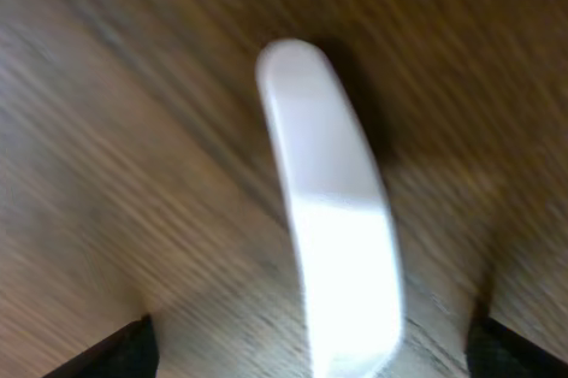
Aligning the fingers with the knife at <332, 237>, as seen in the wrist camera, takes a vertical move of 28 mm up.
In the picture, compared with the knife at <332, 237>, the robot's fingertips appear lower.
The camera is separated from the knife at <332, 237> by 84 mm.
